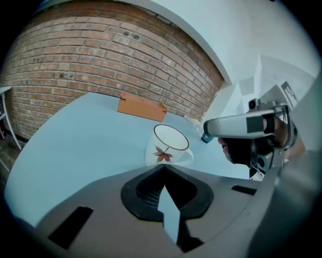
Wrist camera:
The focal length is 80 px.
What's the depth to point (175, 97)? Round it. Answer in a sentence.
It's 65 centimetres away.

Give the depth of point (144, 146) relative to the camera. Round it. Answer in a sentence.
It's 22 centimetres away.

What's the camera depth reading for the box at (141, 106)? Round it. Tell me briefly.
34 centimetres.

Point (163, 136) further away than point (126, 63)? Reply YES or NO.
NO.

